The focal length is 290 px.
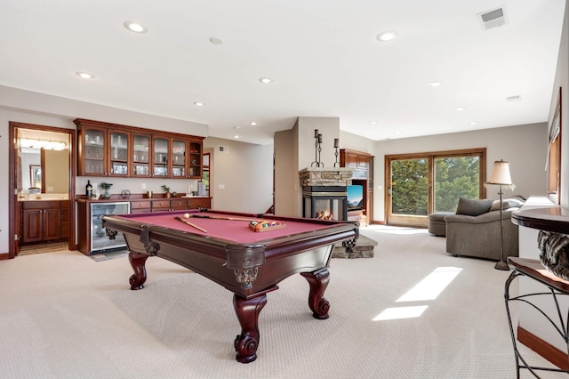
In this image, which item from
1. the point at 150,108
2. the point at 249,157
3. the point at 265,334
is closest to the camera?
the point at 265,334

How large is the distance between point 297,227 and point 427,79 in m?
2.76

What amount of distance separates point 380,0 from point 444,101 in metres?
3.11

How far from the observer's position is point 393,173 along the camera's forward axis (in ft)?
27.3

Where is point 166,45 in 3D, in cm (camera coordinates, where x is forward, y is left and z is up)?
(279, 115, 140)

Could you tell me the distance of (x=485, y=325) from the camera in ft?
7.38

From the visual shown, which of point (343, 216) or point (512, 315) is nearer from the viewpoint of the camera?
point (512, 315)

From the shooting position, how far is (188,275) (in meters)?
3.49

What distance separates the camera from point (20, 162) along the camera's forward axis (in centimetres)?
613

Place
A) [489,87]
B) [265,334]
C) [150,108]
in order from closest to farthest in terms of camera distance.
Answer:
[265,334] < [489,87] < [150,108]

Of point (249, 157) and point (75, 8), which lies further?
point (249, 157)

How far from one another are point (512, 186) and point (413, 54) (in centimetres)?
285

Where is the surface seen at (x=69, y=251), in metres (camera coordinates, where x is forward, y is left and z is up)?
(4.71, 3.54, -1.02)

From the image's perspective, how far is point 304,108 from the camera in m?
4.99

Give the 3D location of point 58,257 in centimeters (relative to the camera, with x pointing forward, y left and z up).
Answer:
(431, 341, -103)

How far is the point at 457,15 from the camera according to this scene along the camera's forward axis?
230cm

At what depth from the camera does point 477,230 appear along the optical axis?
14.1ft

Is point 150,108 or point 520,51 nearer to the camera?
point 520,51

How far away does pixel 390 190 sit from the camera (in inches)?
327

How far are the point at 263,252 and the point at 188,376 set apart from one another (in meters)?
0.85

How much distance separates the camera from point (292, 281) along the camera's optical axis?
329 centimetres

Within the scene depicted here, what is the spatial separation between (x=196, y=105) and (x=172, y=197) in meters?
1.95

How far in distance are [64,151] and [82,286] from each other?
4.48m
